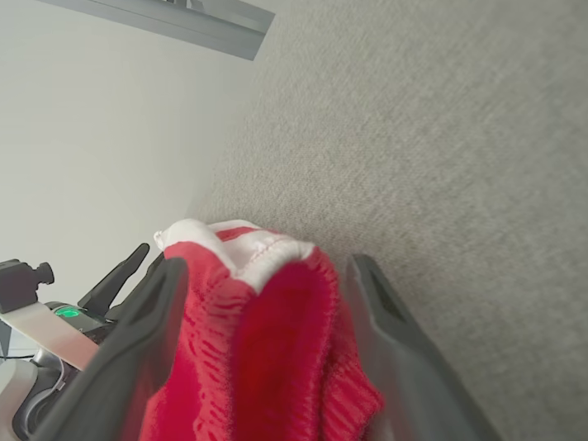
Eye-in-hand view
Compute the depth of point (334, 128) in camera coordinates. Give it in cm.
about 17.7 cm

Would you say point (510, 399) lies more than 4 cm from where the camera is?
yes

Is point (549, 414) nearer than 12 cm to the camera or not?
yes

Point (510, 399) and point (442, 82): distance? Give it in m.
about 0.089 m

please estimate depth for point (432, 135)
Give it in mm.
about 127 mm

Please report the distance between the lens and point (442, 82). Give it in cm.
about 12.7 cm

